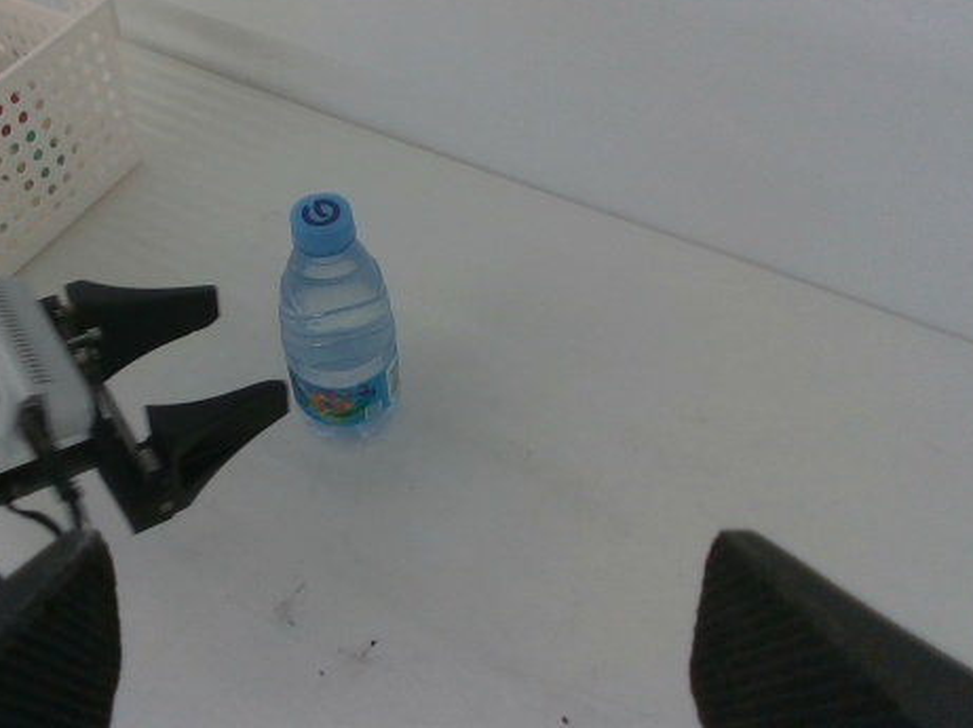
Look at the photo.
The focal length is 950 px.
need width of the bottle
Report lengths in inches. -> Maybe 2.3 inches.
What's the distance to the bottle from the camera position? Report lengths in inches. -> The camera is 19.9 inches from the bottle.
